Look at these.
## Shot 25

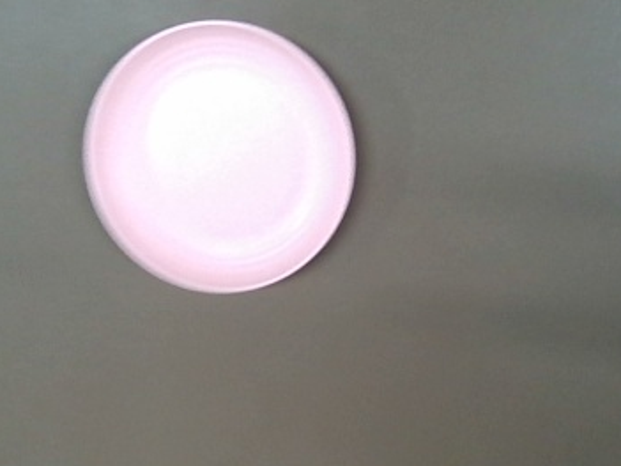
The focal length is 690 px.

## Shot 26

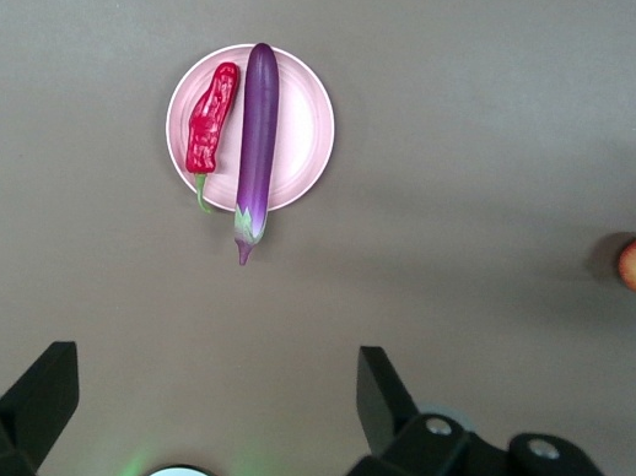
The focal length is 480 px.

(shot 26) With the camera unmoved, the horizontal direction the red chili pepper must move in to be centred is right.
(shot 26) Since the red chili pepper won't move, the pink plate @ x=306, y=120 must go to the left in the image to meet it.
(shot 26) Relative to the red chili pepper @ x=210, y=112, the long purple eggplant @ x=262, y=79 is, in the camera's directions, 2 inches right, 1 inch up and 1 inch back.
